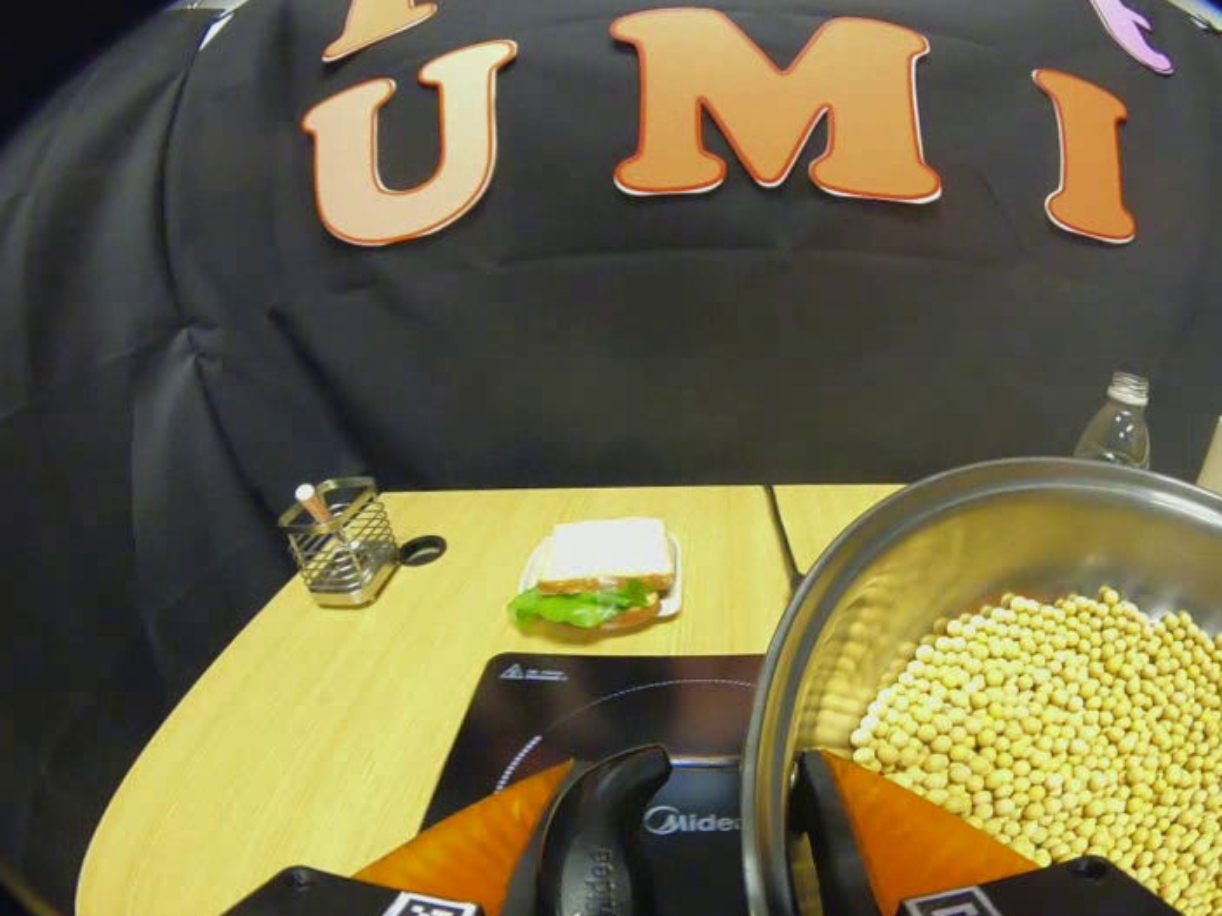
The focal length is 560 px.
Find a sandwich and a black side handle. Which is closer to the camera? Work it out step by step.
Sandwich: at (607, 560), depth ≈ 44.2 cm
Black side handle: at (591, 899), depth ≈ 7.5 cm
Compare the depths: 7.5 < 44.2
Closer: black side handle
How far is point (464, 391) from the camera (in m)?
0.666
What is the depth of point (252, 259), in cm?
53.4
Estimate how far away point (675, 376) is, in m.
0.630
